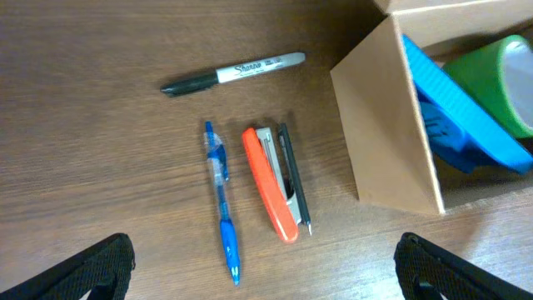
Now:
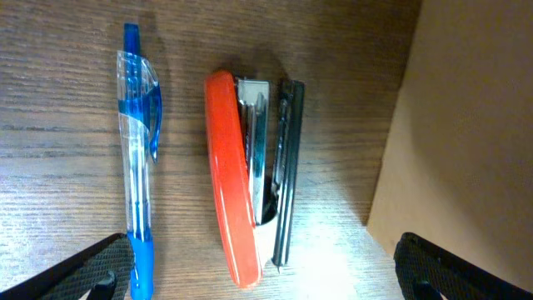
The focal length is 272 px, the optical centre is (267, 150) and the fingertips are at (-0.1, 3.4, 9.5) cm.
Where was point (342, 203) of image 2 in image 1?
[335, 187]
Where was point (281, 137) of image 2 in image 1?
[284, 155]
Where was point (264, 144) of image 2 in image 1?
[276, 159]
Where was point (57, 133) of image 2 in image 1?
[182, 177]
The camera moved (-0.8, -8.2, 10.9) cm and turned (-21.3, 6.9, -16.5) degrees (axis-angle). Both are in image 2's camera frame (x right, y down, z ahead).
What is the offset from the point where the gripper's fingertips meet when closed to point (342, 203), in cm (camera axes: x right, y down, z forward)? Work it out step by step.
In image 1: (335, 187)
Lens distortion: small
With the camera's turn undone = (335, 187) rotated by (21.3, -6.9, 16.5) degrees = (303, 99)
Disparity in y = 99 − 203 = -104 px
Pixels from centre = 99 − 150 = -51 px
Depth = (focal length × move down − pixels from centre × move ahead) ÷ disparity = (272 × (-8.2) − (-51) × 10.9) ÷ (-104) = (-2230.4 − (-555.9)) ÷ (-104) = -1674.5 ÷ (-104) = 16.1 cm
Right of the camera = (x − centre x) × depth ÷ focal length = (342 − 267) × 16.1 ÷ 272 = 4.4 cm
Down from the camera = (y − centre y) × depth ÷ focal length = (203 − 150) × 16.1 ÷ 272 = 3.1 cm
Offset = (right, down, depth) − fingertips = (4.4, 3.1, 16.1) − (-0.1, 3.4, 9.5) = (4.5, -0.3, 6.6) cm
Would closing now pinch that exact spot? no
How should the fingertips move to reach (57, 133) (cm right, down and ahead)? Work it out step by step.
In image 1: (182, 177)
Lens distortion: small
With the camera's turn undone = (182, 177) rotated by (21.3, -6.9, 16.5) degrees = (150, 40)
Disparity in x = 150 − 57 = 93 px
Pixels from centre = 150 − 267 = -117 px
Depth = (focal length × move right − pixels from centre × move ahead) ÷ disparity = (272 × (-0.8) − (-117) × 10.9) ÷ 93 = (-217.6 − (-1275.3)) ÷ 93 = 1057.7 ÷ 93 = 11.4 cm
Right of the camera ≈ -9.0 cm
Down from the camera ≈ -0.7 cm
Offset = (right, down, depth) − fingertips = (-9.0, -0.7, 11.4) − (-0.1, 3.4, 9.5) = (-8.9, -4.1, 1.9) cm
Would closing now pinch that exact spot? no
